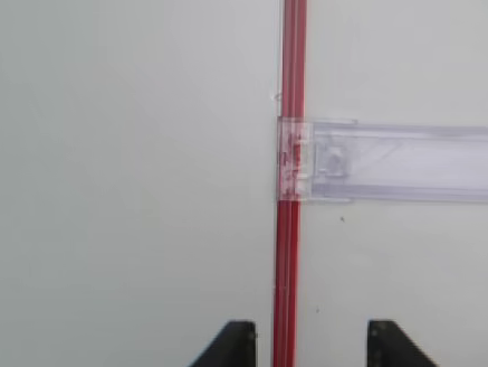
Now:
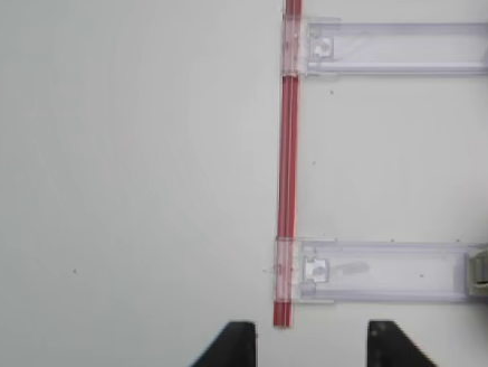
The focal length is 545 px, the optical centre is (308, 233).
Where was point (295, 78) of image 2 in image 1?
[294, 202]
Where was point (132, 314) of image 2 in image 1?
out of view
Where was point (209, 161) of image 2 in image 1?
[185, 307]
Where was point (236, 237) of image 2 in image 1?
out of view
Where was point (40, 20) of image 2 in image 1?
out of view
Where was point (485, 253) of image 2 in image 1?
out of view
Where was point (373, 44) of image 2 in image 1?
[400, 156]
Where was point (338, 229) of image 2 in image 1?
out of view
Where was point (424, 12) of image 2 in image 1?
[474, 112]
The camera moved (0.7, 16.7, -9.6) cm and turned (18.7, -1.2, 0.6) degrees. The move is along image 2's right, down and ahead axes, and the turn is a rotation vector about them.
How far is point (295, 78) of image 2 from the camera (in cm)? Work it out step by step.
Same point in image 1: (294, 202)
Lens distortion: small
With the camera's turn undone = (294, 202) rotated by (-18.7, 1.2, -0.6) degrees = (306, 384)
Parallax in y = 384 - 78 = 306 px
Pixels from centre = 384 - 233 = 151 px
Depth = (focal length × move down - pixels from centre × move ahead) / parallax = (545 × 16.7 - 151 × (-9.6)) / 306 = (9101.5 - (-1449.6)) / 306 = 10551.1 / 306 = 34.5 cm
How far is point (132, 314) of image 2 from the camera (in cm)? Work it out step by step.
Same point in image 1: out of view, so can't triangulate
Depth by eye ≈ 32.9 cm
